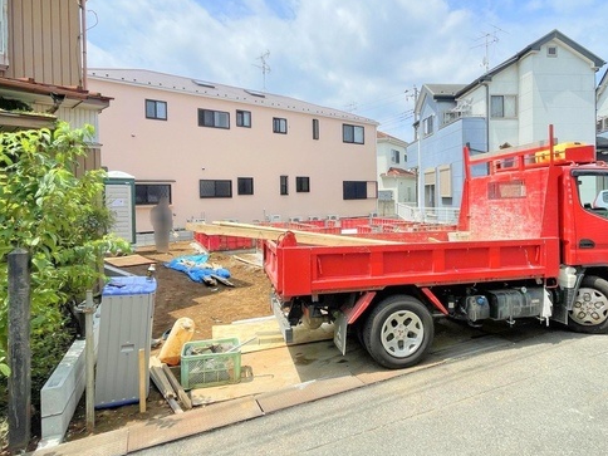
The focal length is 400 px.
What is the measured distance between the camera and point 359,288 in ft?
13.6

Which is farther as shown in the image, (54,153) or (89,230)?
(89,230)

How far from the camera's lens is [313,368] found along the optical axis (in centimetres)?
449

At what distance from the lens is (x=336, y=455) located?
293 centimetres

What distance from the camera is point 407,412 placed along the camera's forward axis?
3.42 m

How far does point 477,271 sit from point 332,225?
10063 millimetres

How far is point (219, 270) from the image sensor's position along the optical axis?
894 centimetres

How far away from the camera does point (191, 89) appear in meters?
17.9

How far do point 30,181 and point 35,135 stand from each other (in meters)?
0.43

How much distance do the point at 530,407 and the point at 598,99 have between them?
24912 mm

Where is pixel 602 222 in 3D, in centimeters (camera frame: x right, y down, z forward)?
(377, -6, 472)

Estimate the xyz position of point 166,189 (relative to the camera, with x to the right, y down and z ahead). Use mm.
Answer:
(-5695, -1691, 17320)

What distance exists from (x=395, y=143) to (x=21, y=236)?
37.3 metres

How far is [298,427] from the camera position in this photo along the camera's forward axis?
335 cm

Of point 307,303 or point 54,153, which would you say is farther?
point 307,303

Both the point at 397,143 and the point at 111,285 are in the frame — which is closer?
the point at 111,285

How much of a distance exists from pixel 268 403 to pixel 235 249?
9.94 m

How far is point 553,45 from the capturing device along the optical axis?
14.9 meters

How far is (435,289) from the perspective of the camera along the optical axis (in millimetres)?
4562

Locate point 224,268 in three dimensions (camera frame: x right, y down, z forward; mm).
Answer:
(-1887, 939, 9996)

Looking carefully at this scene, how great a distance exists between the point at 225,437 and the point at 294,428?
0.53 metres

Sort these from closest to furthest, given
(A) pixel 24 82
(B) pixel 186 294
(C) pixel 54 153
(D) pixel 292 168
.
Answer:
(C) pixel 54 153 → (A) pixel 24 82 → (B) pixel 186 294 → (D) pixel 292 168

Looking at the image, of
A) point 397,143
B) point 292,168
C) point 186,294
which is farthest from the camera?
point 397,143
